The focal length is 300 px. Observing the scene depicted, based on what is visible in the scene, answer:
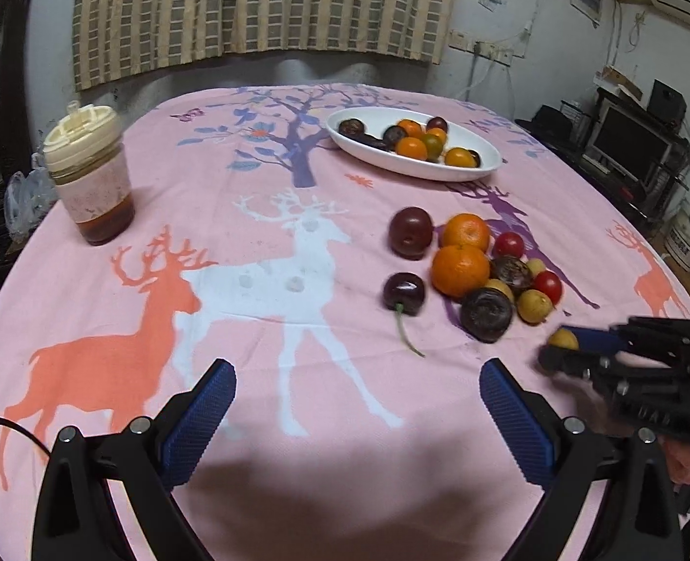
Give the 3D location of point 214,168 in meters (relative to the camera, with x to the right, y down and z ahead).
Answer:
(-0.155, -0.131, 0.315)

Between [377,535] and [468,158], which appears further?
[468,158]

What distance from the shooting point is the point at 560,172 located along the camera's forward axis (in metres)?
0.435

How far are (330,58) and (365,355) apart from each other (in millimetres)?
1145

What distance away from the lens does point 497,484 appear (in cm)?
11.9

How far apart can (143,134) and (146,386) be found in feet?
1.512

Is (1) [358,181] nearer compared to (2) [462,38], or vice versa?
(1) [358,181]

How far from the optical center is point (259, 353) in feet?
0.553

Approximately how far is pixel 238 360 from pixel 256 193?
18.3 centimetres

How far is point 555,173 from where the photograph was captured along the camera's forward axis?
42.8 centimetres

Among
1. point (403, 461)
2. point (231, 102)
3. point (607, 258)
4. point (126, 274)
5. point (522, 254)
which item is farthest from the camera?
point (231, 102)

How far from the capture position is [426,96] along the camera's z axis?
68.2cm

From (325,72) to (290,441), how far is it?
118.9cm

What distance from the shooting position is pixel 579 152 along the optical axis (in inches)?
36.48

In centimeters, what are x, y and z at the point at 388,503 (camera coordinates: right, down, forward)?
(2.0, 10.8, 11.5)

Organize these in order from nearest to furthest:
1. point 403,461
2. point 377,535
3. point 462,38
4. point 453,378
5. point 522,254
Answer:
1. point 377,535
2. point 403,461
3. point 453,378
4. point 522,254
5. point 462,38

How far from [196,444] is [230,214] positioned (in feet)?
0.733

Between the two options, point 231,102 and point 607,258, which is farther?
point 231,102

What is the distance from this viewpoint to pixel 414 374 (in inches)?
6.59

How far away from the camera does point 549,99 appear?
3.500 feet

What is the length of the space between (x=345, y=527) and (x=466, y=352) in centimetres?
12.8

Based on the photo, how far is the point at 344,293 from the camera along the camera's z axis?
0.679 ft

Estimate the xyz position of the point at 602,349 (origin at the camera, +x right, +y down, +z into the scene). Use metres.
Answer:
(0.177, 0.048, 0.147)
